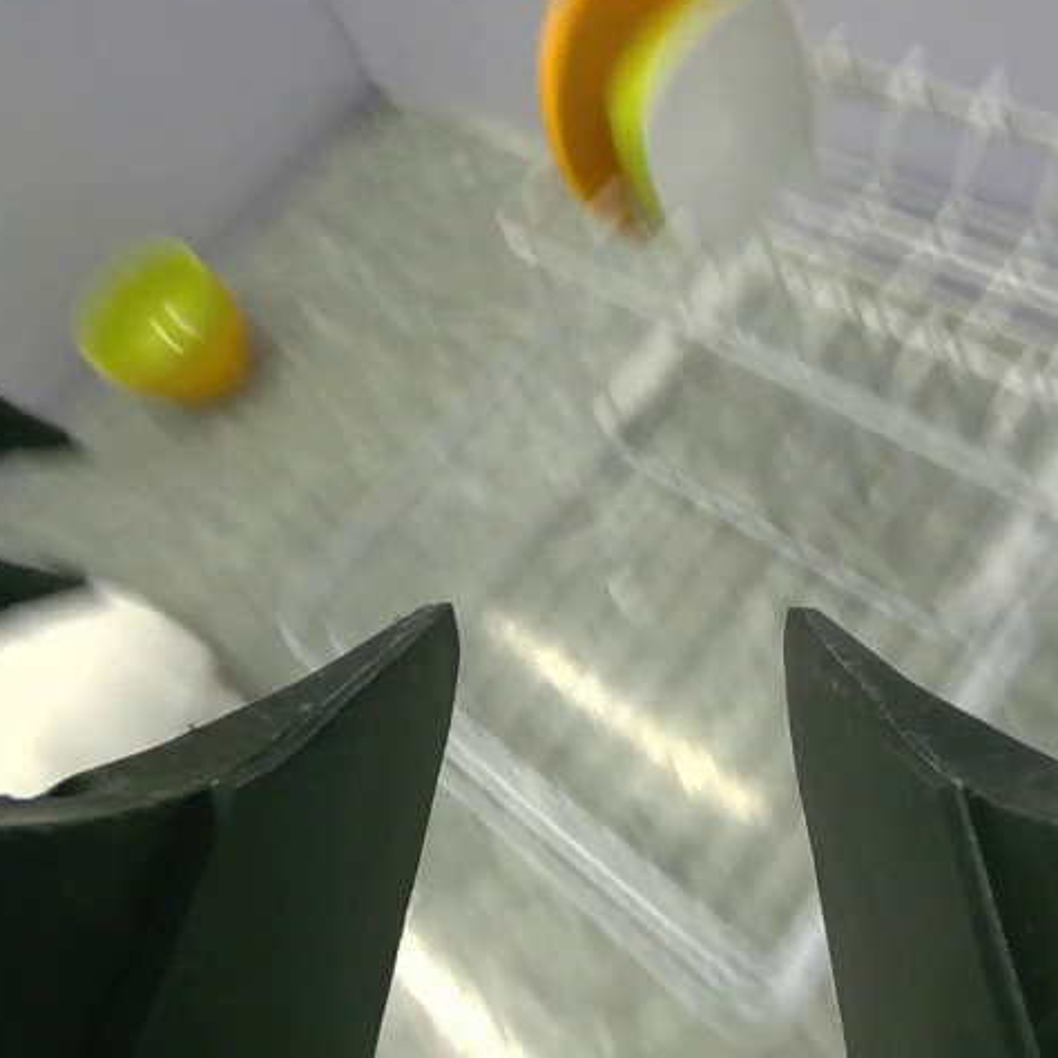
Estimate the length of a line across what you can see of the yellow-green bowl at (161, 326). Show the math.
Real span ≈ 11.3 cm
Edge pixels: (117, 383), (220, 280)
Span in the image = sqrt((220 - 117)^2 + (383 - 280)^2) = 146 px
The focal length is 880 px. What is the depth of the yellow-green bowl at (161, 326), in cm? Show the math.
Depth = focal length * real span / span in the image = 880 * 11.3 / 146 = 68.1 cm
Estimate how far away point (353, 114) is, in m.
0.863
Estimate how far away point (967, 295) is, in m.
0.574
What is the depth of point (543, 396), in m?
0.643
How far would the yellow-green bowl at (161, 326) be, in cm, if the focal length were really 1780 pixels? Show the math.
Depth = focal length * real span / span in the image = 1780 * 11.3 / 146 = 137.8 cm
